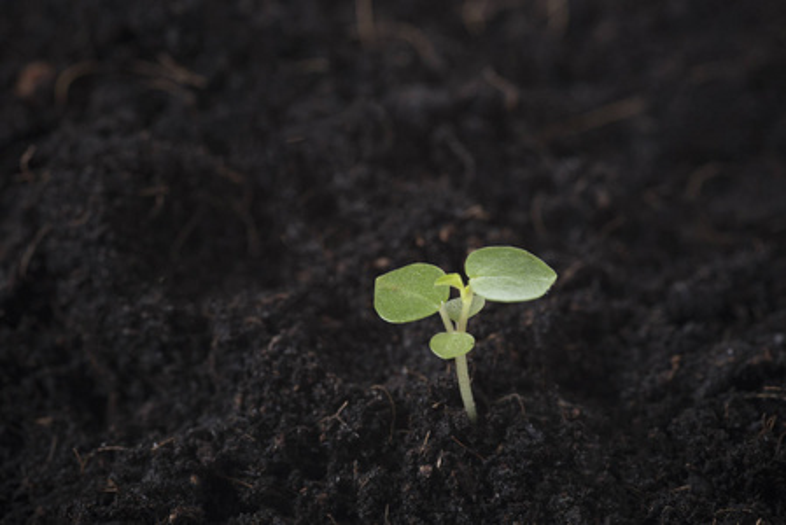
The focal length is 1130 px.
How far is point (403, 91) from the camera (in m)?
0.353
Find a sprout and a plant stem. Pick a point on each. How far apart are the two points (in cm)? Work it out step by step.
Sprout: pixel (471, 298), depth: about 23.7 cm
Plant stem: pixel (464, 357), depth: about 24.2 cm
Difference in the image plane: about 1.3 cm
Depth difference = 24.2 - 23.7 = 0.5 cm
Total distance = sqrt(difference in the image plane^2 + depth difference^2) = sqrt(1.3^2 + 0.5^2) = 1.4 cm
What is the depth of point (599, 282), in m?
0.311
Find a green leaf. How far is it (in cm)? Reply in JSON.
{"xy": [508, 275], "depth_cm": 23.3}
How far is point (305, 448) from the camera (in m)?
0.263
